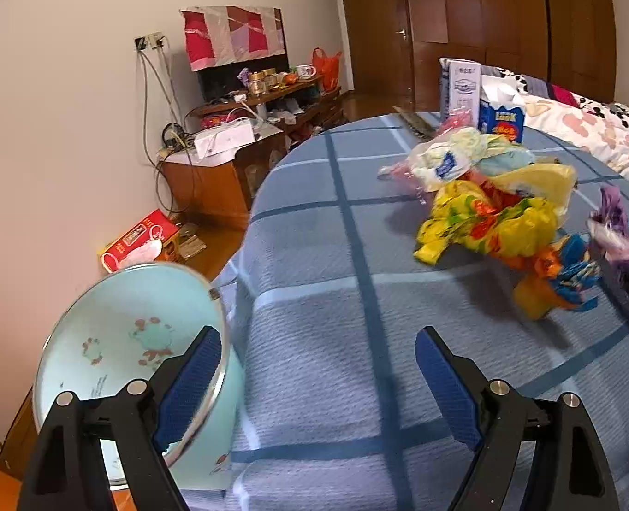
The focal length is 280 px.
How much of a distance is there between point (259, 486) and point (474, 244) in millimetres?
210

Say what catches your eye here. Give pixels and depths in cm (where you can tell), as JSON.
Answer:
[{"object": "wooden cabinet", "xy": [221, 173], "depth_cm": 114.0}, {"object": "blue box", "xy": [502, 120], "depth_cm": 32.7}, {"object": "floral quilt", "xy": [617, 145]}, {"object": "white carton", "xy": [460, 85], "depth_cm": 32.3}, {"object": "red box", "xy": [138, 242], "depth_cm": 97.9}, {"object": "light blue bucket", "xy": [133, 348], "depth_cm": 29.0}]

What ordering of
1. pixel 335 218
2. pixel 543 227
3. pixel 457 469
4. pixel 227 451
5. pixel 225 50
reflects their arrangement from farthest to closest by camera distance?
pixel 225 50
pixel 335 218
pixel 227 451
pixel 543 227
pixel 457 469

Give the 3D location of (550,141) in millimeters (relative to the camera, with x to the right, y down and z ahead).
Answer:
(434, -211, 355)

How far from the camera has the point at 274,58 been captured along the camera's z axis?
1.608m

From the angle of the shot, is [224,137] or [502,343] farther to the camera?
[224,137]

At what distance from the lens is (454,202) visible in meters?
0.185

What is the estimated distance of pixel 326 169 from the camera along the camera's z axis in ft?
1.064

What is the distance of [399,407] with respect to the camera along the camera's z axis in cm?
11.9

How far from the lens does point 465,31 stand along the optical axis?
2057 millimetres

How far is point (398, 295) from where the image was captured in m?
0.173

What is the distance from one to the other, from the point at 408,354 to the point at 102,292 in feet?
0.985

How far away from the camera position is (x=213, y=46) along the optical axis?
110.6 cm

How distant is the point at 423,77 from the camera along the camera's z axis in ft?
9.007

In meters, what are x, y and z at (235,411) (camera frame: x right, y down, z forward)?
(-0.055, 0.108, 0.170)

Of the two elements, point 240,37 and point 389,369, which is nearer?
point 389,369

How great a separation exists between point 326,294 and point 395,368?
67 mm

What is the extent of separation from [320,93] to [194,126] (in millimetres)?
920
